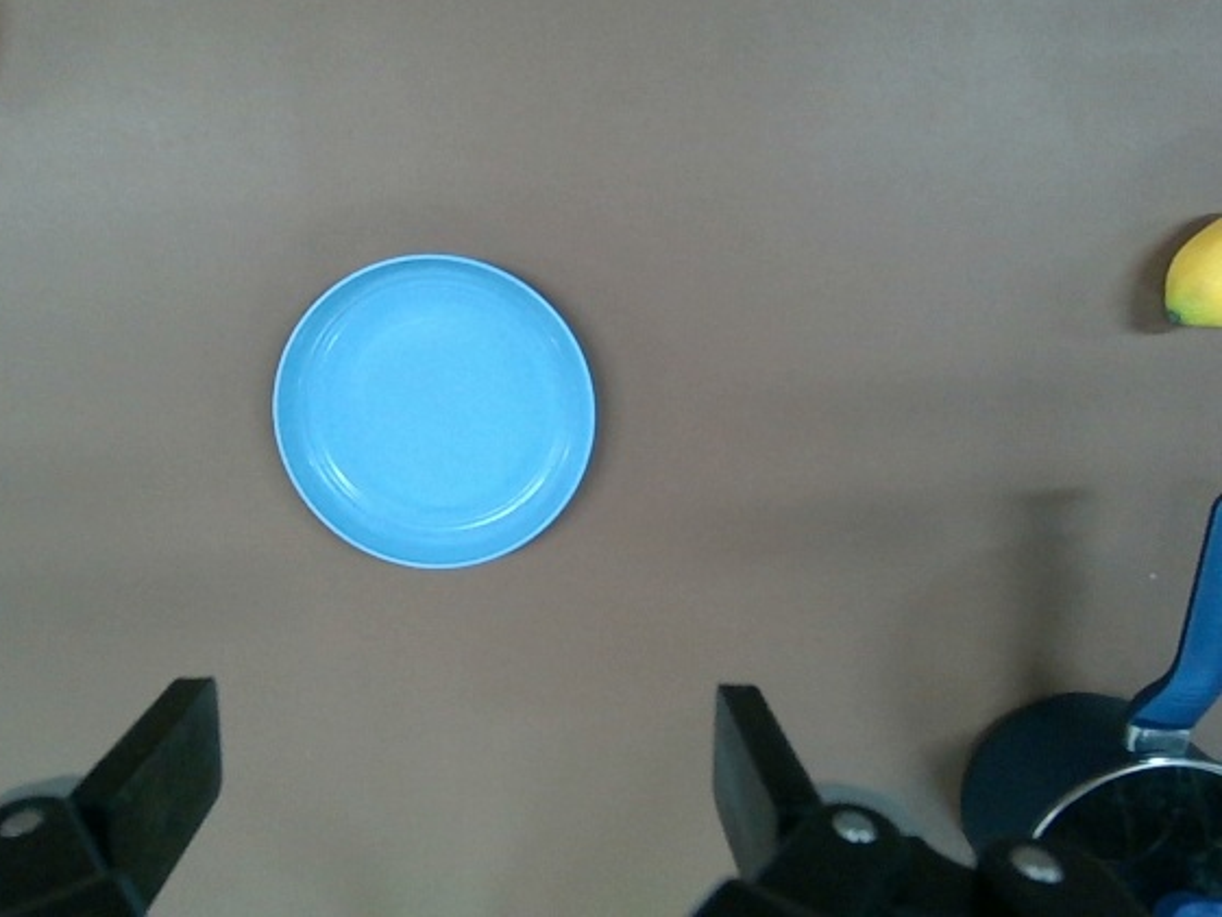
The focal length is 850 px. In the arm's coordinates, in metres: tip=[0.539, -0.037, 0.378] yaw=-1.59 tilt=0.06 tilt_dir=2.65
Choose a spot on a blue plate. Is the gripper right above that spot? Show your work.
Blue plate: at (434, 414)
Where the gripper would land: (523, 391)
Offset right in the image ≈ -0.058 m
Offset up in the image ≈ -0.015 m
Image right, in the arm's axes = (cos(yaw), sin(yaw)) = (cos(-1.59), sin(-1.59)) = (-0.019, -1.000)
Image up, in the arm's axes = (-sin(yaw), cos(yaw)) = (1.000, -0.019)
Move = offset right × image right + offset up × image up = -0.058 × (-0.019, -1.000) + (-0.015) × (1.000, -0.019) = (-0.014, 0.058) m
Goal = tip + move = (0.539, -0.037) + (-0.014, 0.058) = (0.525, 0.021) m
Length of the move = √((-0.014)² + 0.058²) = 0.060 m
Lined up (within 0.02 m)? 0.060 ≥ 0.02, so no
